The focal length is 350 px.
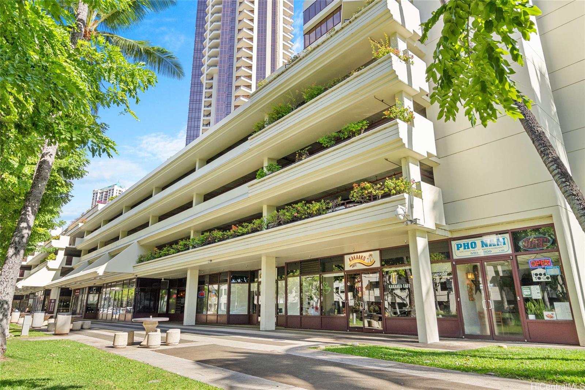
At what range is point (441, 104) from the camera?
432 centimetres

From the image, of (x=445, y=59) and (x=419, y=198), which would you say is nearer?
(x=445, y=59)

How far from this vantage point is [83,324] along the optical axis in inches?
808

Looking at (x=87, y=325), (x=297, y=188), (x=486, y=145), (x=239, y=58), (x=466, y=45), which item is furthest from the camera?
(x=239, y=58)

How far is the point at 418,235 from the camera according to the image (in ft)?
40.8

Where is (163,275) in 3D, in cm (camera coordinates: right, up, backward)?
(-1065, -668, -2914)

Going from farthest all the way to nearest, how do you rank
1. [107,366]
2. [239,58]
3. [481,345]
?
[239,58]
[481,345]
[107,366]

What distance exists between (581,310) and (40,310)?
6214 centimetres

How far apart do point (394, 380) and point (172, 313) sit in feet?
87.7

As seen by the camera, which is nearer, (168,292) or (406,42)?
(406,42)

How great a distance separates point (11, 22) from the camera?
5383 mm

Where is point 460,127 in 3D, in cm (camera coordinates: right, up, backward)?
(685, 277, -1437)

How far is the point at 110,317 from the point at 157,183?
13723 millimetres

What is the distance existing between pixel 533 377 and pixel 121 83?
11.5m

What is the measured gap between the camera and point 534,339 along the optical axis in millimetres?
11211

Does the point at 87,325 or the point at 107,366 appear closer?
the point at 107,366

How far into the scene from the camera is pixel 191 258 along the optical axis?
2261 cm

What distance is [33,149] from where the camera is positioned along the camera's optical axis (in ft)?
25.7

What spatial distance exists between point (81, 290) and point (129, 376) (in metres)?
43.0

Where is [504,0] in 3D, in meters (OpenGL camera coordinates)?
(1.93, 1.77, -3.20)

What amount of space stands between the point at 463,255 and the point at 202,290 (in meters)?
19.6

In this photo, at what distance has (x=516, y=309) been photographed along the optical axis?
462 inches

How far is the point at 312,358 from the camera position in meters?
8.90
